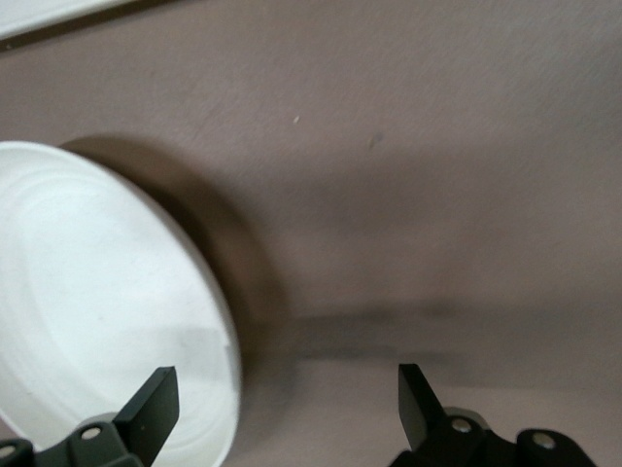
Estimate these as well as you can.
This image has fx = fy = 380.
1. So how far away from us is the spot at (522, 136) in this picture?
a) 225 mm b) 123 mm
b
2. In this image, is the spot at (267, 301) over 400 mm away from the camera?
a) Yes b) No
b
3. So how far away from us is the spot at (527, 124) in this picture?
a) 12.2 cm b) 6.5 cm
a
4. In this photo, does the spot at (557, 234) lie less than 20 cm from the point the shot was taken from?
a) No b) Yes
b
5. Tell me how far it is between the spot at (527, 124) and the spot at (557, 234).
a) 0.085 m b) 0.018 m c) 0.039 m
c
